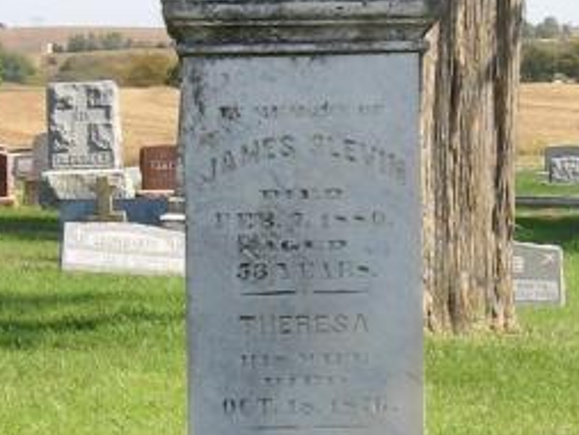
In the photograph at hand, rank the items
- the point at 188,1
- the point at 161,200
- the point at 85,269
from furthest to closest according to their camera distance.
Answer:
the point at 161,200, the point at 85,269, the point at 188,1

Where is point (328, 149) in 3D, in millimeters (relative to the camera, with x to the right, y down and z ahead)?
(101, -175, 5304)

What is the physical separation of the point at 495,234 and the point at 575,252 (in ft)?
35.1

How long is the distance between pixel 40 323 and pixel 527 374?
3820 millimetres

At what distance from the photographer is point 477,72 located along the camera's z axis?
513 inches

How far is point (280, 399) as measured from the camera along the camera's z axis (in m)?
5.36

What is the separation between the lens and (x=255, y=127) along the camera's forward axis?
17.4 ft

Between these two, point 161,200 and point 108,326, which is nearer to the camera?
point 108,326

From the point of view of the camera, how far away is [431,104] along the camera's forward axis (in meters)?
12.9

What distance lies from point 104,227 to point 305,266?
13.5 metres

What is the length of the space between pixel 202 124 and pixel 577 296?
12746 mm

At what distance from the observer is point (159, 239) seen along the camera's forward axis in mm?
18730

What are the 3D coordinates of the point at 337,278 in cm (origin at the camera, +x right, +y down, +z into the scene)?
(13, 16, 533)

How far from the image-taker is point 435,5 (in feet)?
17.1

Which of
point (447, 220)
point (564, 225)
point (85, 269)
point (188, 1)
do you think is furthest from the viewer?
point (564, 225)

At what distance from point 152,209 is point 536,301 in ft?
28.0

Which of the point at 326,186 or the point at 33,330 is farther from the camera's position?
the point at 33,330

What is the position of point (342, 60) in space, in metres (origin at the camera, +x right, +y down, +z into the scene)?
(0.14, -0.40, 5.29)

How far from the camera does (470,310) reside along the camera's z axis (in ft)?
42.9

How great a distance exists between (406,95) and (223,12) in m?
0.52

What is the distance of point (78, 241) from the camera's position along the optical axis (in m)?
18.6

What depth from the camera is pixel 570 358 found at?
12.2 m

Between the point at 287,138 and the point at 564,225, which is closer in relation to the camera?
the point at 287,138
